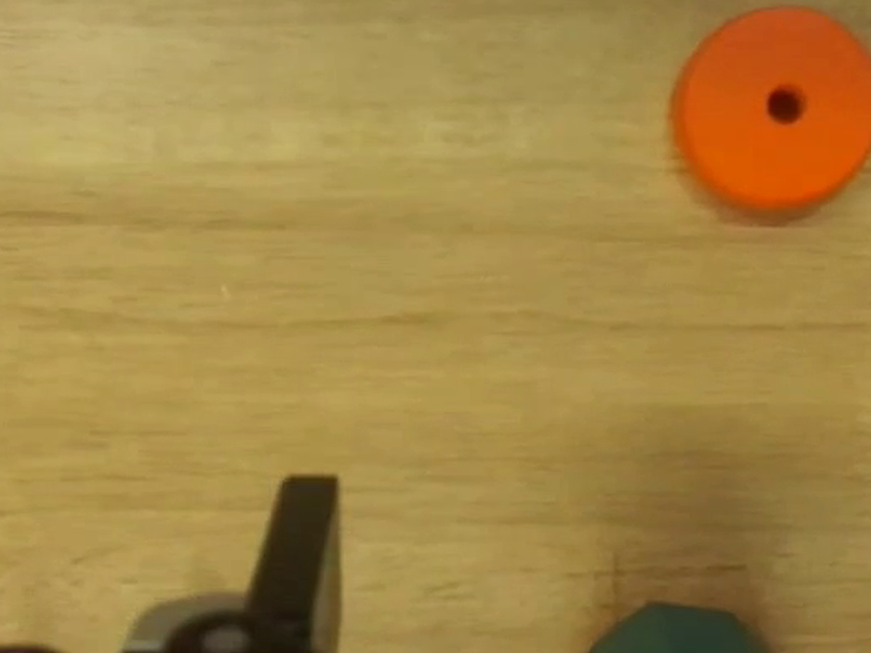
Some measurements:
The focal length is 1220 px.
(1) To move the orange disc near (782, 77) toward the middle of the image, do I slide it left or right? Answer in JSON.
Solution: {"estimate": "left"}
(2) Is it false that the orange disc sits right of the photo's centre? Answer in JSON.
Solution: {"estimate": "no"}
